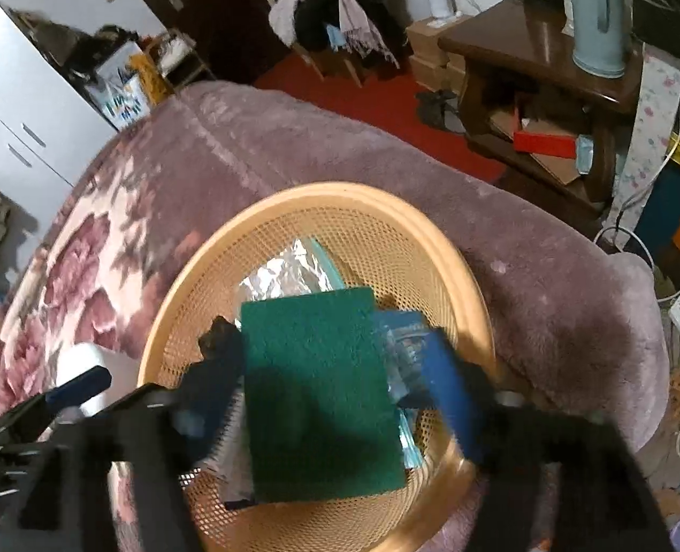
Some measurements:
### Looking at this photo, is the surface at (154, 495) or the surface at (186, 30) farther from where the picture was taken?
surface at (186, 30)

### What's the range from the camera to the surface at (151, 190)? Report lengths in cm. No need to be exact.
62

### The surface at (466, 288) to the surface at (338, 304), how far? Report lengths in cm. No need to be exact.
11

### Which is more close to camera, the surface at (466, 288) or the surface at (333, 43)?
surface at (466, 288)

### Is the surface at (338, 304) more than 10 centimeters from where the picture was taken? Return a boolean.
true

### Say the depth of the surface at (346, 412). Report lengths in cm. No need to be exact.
20

